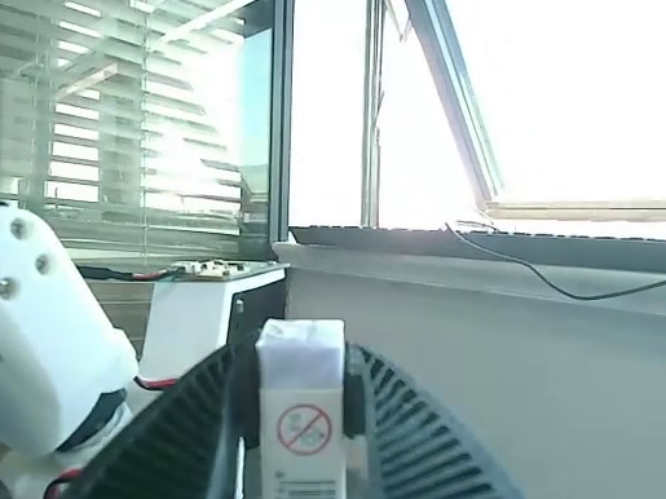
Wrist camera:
the spot at (480, 409) camera range = 22.5 inches.
the spot at (617, 115) camera range = 34.2 inches.
the spot at (214, 119) camera range = 30.5 inches.
